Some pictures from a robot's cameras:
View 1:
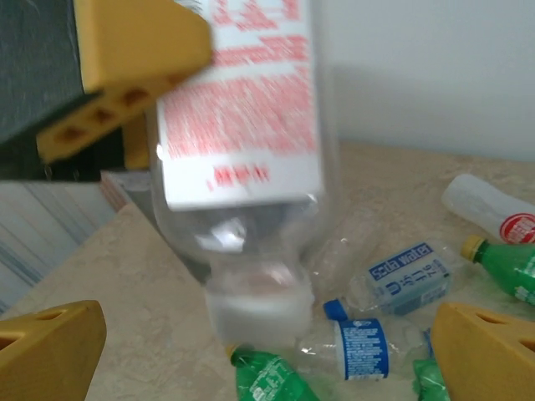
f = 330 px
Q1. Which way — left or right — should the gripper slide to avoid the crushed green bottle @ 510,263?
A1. left

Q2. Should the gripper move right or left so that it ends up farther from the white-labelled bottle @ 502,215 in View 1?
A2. left

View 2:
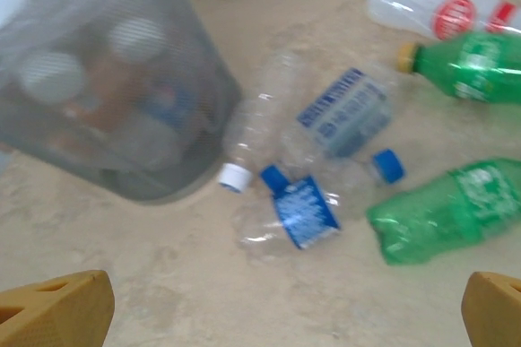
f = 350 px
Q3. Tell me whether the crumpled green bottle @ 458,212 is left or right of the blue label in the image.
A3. right

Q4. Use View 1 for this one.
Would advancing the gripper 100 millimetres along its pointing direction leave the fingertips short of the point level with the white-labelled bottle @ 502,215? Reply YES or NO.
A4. YES

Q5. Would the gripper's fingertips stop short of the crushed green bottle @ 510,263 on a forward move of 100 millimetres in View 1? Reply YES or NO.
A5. YES

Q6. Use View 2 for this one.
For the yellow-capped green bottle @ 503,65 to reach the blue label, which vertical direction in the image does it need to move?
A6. down

